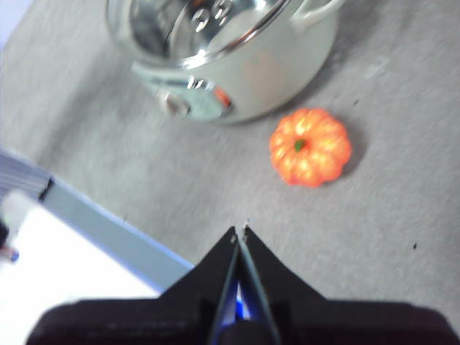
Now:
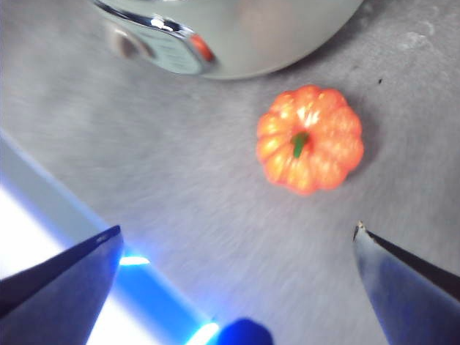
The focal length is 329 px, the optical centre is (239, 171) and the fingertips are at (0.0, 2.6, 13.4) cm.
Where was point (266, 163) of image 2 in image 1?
[279, 167]
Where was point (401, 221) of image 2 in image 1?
[395, 198]
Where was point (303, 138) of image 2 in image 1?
[302, 141]
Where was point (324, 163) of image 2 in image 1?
[321, 157]
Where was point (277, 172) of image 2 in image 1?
[288, 171]
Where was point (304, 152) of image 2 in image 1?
[305, 151]
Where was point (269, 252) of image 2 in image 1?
[297, 242]
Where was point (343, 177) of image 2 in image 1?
[338, 167]
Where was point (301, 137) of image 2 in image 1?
[300, 140]
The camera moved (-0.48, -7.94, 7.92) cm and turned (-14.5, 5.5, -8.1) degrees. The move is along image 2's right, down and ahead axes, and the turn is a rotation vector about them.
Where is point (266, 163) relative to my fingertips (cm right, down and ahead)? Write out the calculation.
Same point in image 1: (279, 167)
Lens distortion: small
Without the rotation = (279, 167) rotated by (14.5, -5.5, 8.1) degrees = (254, 86)
Parallax in y = 86 − 163 = -77 px
Pixels from centre = 86 − 171 = -85 px
Depth = (focal length × move down − pixels from centre × move ahead) ÷ parallax = (329 × (-7.94) − (-85) × 7.92) ÷ (-77) = (-2612.26 − (-673.2)) ÷ (-77) = -1939.06 ÷ (-77) = 25.2 cm
Right of the camera = (x − centre x) × depth ÷ focal length = (266 − 239) × 25.2 ÷ 329 = 2.1 cm
Down from the camera = (y − centre y) × depth ÷ focal length = (163 − 171) × 25.2 ÷ 329 = -0.6 cm
From the fingertips = (right, down, depth) − fingertips = (2.1, -0.6, 25.2) − (0.0, 2.6, 13.4) = (2.1, -3.2, 11.8) cm
Between the fingers? no
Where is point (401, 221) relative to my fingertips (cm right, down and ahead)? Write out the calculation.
Same point in image 1: (395, 198)
Lens distortion: small
Without the rotation = (395, 198) rotated by (14.5, -5.5, 8.1) degrees = (359, 134)
Parallax in y = 134 − 221 = -87 px
Pixels from centre = 134 − 171 = -37 px
Depth = (focal length × move down − pixels from centre × move ahead) ÷ parallax = (329 × (-7.94) − (-37) × 7.92) ÷ (-87) = (-2612.26 − (-293.04)) ÷ (-87) = -2319.22 ÷ (-87) = 26.7 cm
Right of the camera ≈ 13.0 cm
Down from the camera ≈ 4.1 cm
From the fingertips = (right, down, depth) − fingertips = (13.0, 4.1, 26.7) − (0.0, 2.6, 13.4) = (13.0, 1.5, 13.3) cm
Between the fingers? no
